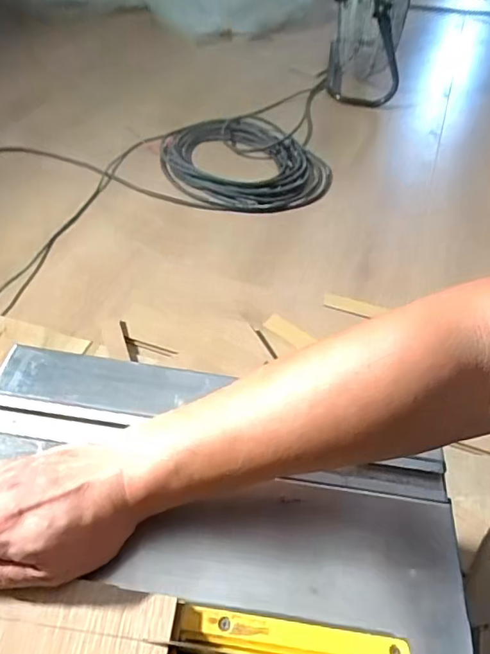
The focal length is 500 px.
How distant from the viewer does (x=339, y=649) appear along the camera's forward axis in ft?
1.069

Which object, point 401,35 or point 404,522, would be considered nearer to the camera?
point 404,522

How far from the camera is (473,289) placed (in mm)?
296

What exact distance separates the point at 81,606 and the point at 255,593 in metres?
0.115

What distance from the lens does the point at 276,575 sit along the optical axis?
35.4 cm

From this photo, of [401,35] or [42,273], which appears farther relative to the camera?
[401,35]

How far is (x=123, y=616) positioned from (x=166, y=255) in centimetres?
77.3

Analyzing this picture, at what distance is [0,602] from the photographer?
31.6 cm

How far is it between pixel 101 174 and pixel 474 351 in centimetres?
112.1

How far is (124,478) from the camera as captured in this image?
0.329 meters

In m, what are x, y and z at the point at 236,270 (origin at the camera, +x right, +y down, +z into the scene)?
(-0.017, -0.110, 0.978)

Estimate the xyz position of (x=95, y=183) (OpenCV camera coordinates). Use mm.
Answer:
(-361, -346, 1201)

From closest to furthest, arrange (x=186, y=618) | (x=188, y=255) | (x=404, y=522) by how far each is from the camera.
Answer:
(x=186, y=618) → (x=404, y=522) → (x=188, y=255)

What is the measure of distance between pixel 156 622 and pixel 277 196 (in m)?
1.023

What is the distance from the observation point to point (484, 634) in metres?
0.561

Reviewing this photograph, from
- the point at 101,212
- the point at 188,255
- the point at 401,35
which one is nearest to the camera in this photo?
the point at 188,255

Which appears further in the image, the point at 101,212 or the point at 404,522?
the point at 101,212

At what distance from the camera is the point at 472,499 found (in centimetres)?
69.3

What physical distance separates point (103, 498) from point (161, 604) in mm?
78

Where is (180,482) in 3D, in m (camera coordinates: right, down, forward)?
(-0.042, 0.100, 0.322)

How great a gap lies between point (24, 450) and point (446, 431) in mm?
318

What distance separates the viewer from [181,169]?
1229 mm

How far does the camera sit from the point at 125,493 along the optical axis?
1.070ft
